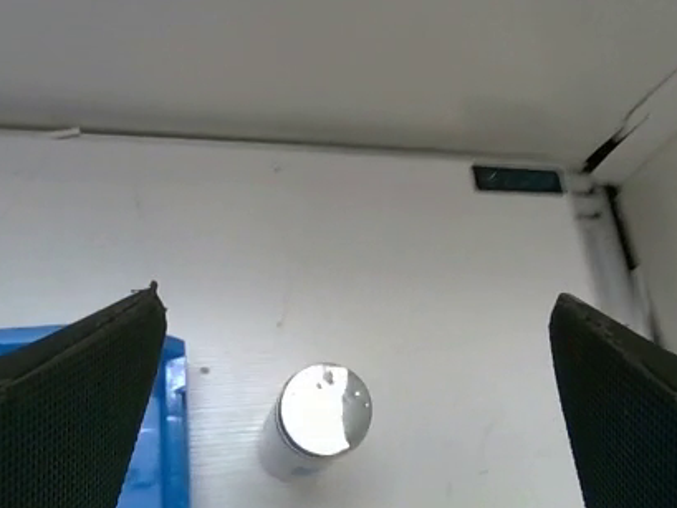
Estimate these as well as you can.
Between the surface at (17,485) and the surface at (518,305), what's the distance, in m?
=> 0.584m
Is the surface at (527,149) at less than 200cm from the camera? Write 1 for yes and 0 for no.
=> 1
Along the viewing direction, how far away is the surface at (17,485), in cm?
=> 9.4cm
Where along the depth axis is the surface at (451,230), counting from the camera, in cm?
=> 65.3cm
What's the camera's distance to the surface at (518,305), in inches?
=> 25.0in
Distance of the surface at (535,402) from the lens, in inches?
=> 23.4in
